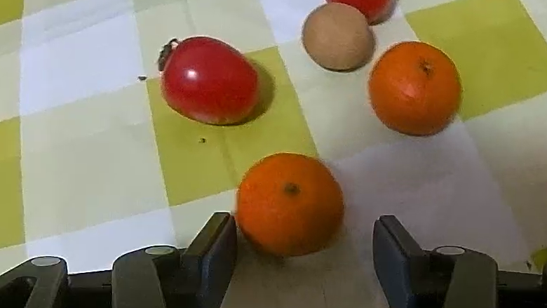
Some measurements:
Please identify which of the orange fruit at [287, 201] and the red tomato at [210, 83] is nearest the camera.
the orange fruit
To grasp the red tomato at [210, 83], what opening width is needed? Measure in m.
~0.034 m
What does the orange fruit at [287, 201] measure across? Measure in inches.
~1.3 in
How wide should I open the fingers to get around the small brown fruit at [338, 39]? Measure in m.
~0.025 m
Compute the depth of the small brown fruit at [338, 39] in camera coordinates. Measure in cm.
~19.2 cm
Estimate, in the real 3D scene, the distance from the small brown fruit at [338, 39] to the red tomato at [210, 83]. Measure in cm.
~5.0 cm
